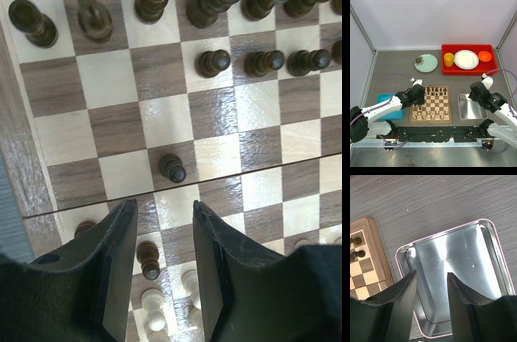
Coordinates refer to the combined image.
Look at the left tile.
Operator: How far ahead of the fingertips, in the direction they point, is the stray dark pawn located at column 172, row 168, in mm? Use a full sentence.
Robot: Projected onto the approach axis, the distance from the fingertips to the stray dark pawn located at column 172, row 168 comes to 21 millimetres.
